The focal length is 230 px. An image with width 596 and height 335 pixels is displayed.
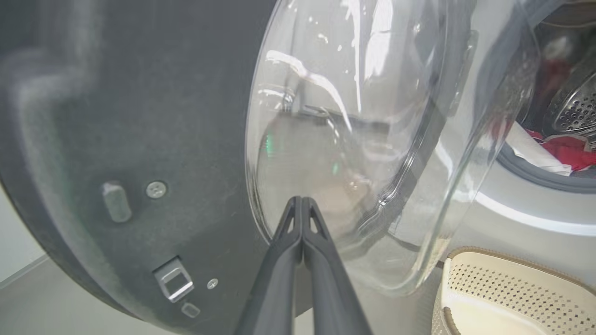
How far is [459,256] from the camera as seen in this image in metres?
0.41

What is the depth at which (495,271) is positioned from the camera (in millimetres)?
370

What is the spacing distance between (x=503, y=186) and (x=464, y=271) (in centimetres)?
18.0

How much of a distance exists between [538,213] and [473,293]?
0.611 ft

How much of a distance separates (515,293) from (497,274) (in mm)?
44

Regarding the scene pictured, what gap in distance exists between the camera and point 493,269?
1.221ft

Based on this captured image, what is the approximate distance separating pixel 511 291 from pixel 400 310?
0.18 m

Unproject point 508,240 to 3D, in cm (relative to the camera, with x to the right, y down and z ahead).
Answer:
(33.7, 12.9, 35.6)

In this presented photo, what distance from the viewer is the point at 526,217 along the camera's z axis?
1.058 feet

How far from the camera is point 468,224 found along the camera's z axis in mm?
383

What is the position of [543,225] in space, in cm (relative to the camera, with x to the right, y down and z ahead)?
(35.4, 9.4, 31.6)

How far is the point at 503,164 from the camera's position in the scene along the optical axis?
321mm

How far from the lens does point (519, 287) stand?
0.36 m

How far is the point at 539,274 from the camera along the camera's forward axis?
33.7 cm

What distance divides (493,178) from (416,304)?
10.58 inches

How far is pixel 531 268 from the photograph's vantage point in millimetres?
342

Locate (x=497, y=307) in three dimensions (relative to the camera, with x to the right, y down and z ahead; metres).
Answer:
(0.352, 0.261, 0.387)

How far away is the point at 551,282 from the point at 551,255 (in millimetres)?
47
